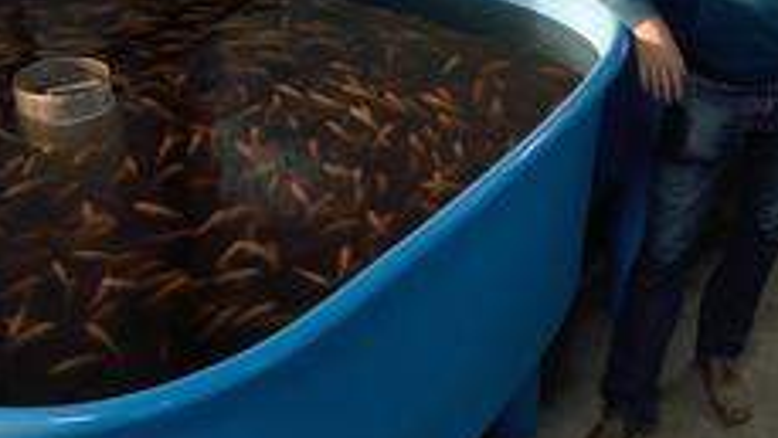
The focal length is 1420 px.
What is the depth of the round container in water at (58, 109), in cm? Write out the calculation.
Edge pixels: (13, 103), (118, 103)
Actual size ≈ 17.8 cm
Size in pixels = 118 − 13 = 105 px
Distance = focal length × actual size ÷ size in pixels = 1420 × 17.8 ÷ 105 = 240.7 cm
